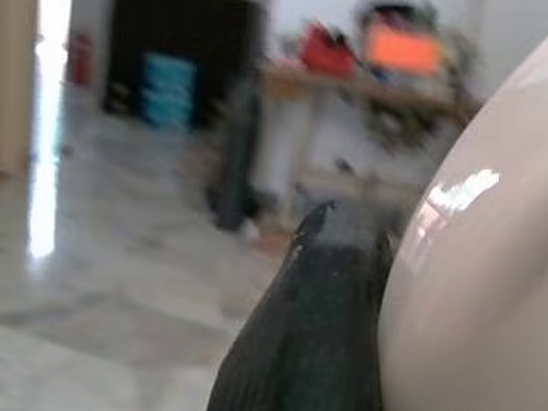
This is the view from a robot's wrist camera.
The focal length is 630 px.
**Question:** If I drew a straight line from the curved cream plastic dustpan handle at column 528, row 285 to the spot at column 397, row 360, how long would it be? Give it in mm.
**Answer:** Looks like 15 millimeters.

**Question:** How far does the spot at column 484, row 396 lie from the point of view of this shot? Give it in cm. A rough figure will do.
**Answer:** Roughly 6 centimeters from the viewpoint.

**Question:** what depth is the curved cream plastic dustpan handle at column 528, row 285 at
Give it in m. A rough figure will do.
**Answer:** The curved cream plastic dustpan handle at column 528, row 285 sits about 0.05 meters away.

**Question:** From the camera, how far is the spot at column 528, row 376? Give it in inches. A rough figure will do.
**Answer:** The camera is 2 inches from the spot at column 528, row 376.

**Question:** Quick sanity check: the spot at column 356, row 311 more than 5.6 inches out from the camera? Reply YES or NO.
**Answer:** NO

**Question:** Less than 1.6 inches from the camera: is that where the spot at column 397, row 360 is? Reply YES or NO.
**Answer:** NO

